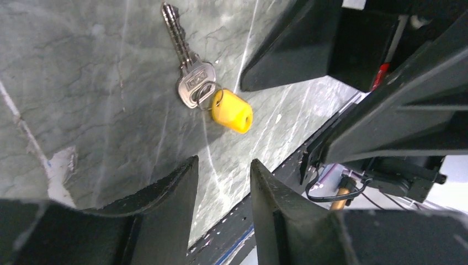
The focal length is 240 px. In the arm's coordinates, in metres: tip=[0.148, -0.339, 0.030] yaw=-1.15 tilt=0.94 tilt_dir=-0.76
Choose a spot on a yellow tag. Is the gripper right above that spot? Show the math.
Yellow tag: pixel (233, 112)
Spot straight below the gripper: (202, 150)
Error right in the image ≈ 0.020 m
Error up in the image ≈ 0.024 m
Image right, in the arm's axes = (cos(yaw), sin(yaw)) = (cos(-1.15), sin(-1.15)) = (0.408, -0.913)
Image up, in the arm's axes = (-sin(yaw), cos(yaw)) = (0.913, 0.408)
Move = error right * image right + error up * image up = 0.020 * (0.408, -0.913) + 0.024 * (0.913, 0.408) = (0.030, -0.008) m
Goal = tip + move = (0.148, -0.339) + (0.030, -0.008) = (0.178, -0.347) m
Distance to move = sqrt(0.030^2 + (-0.008)^2) = 0.031 m
Lined up (within 0.02 m)? 0.031 >= 0.02, so no
